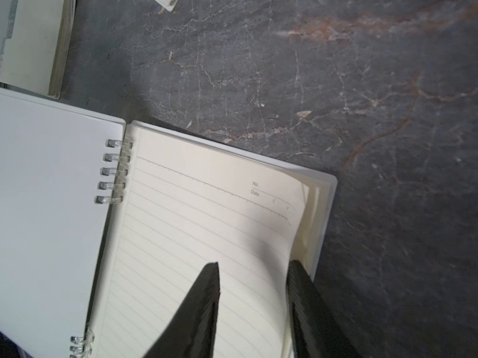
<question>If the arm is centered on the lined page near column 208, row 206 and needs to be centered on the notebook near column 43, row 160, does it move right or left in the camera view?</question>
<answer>left</answer>
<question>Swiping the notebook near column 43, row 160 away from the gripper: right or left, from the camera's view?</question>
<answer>left</answer>
